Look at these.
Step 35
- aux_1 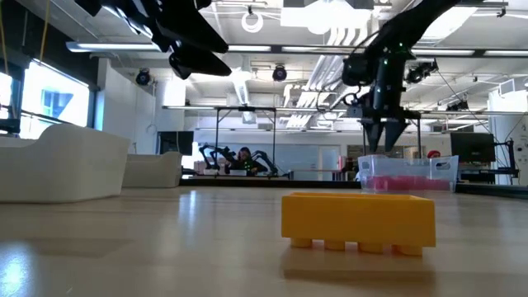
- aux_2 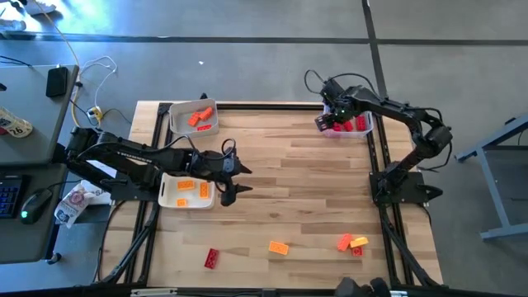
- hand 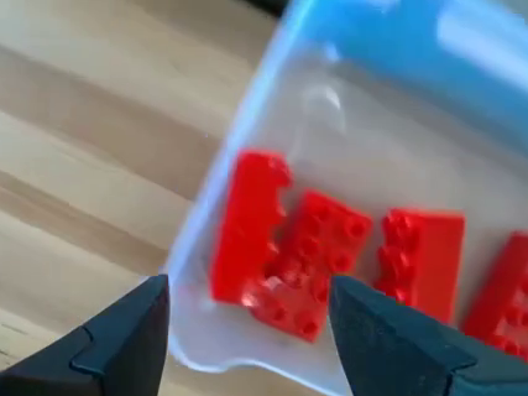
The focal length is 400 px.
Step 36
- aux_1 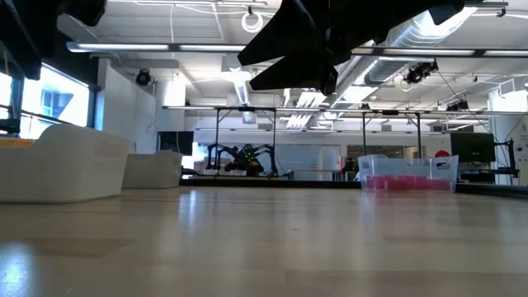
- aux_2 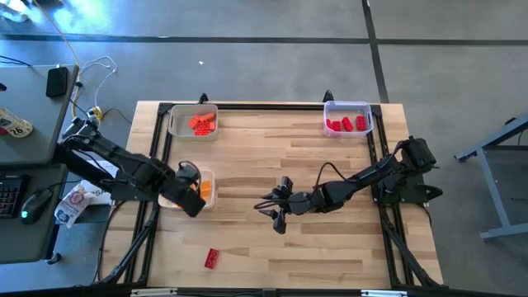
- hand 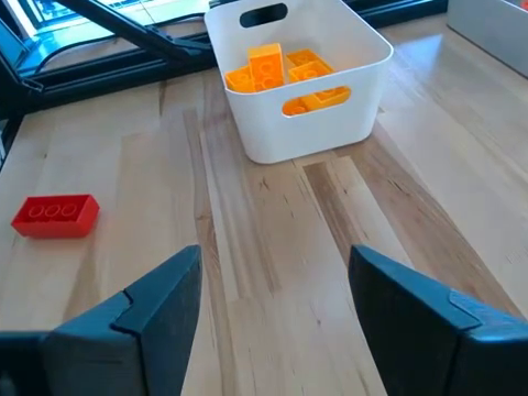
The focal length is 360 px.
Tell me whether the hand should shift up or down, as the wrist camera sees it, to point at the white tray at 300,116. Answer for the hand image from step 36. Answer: up
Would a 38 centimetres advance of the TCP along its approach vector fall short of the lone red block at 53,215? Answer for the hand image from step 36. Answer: no
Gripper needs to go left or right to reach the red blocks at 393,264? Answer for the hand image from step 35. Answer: right
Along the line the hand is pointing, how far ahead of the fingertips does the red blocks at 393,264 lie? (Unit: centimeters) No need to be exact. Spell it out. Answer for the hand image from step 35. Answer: six centimetres
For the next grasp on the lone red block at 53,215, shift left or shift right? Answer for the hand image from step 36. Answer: left
